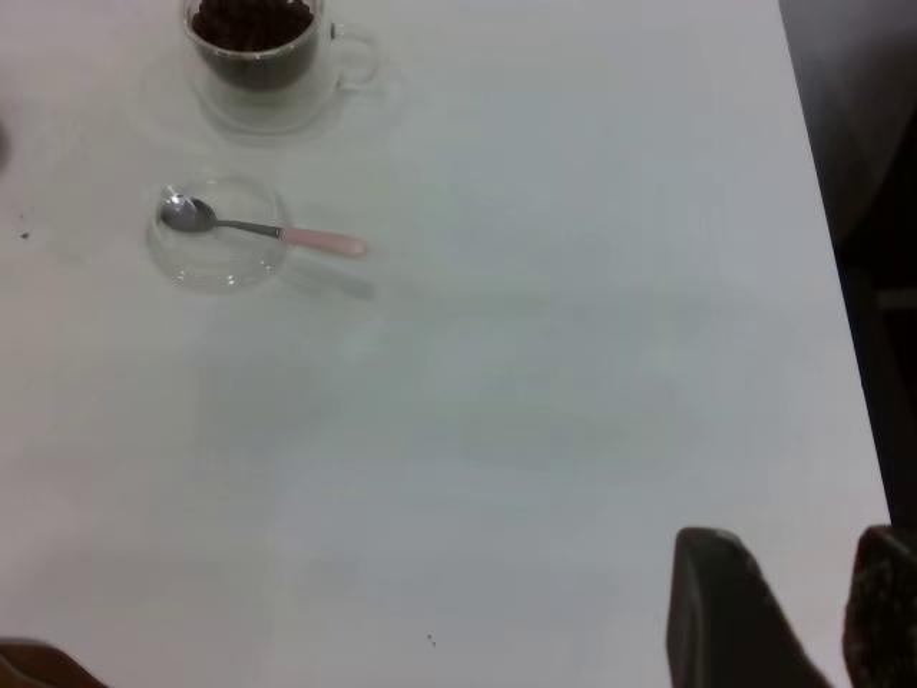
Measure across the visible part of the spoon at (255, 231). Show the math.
Actual span ≈ 12.6 cm
Opposite edges: (160, 208), (353, 256)
Span in pixels = √((353 - 160)² + (256 - 208)²) = 199 px
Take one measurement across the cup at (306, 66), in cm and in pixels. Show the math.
Actual span ≈ 13.5 cm
Opposite edges: (184, 66), (377, 66)
Span in pixels = 377 - 184 = 193 px
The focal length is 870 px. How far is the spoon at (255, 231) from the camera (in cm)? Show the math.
Depth = focal length · actual span / span in pixels = 870 · 12.6 / 199 = 55.1 cm
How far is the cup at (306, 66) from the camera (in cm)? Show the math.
Depth = focal length · actual span / span in pixels = 870 · 13.5 / 193 = 60.9 cm
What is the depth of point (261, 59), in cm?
52.9
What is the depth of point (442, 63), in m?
0.633
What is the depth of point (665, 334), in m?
0.535
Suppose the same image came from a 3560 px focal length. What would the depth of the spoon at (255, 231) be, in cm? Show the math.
Depth = focal length · actual span / span in pixels = 3560 · 12.6 / 199 = 225.4 cm
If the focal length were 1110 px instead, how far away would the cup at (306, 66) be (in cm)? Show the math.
Depth = focal length · actual span / span in pixels = 1110 · 13.5 / 193 = 77.6 cm
